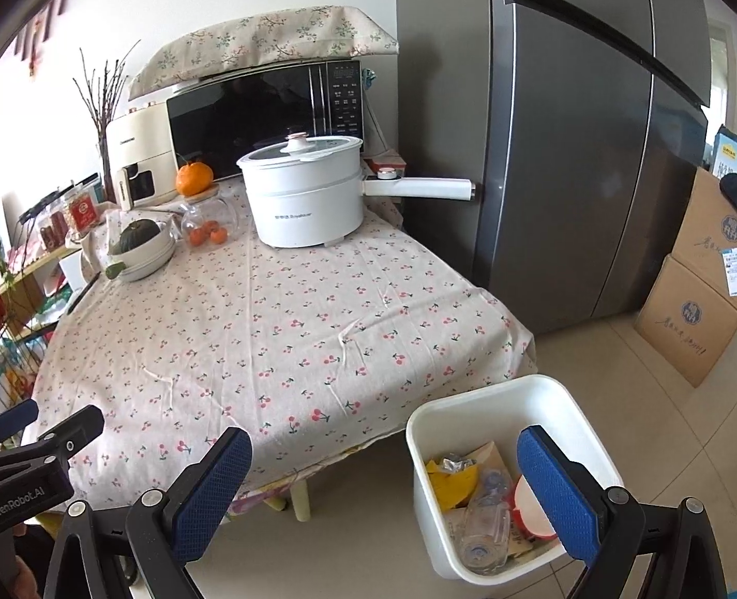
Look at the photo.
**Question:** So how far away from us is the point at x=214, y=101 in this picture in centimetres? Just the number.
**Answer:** 55.2

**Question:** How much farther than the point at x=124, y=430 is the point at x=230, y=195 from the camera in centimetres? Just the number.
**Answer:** 44.4

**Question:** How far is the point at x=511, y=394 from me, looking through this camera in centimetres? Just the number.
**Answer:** 37.4

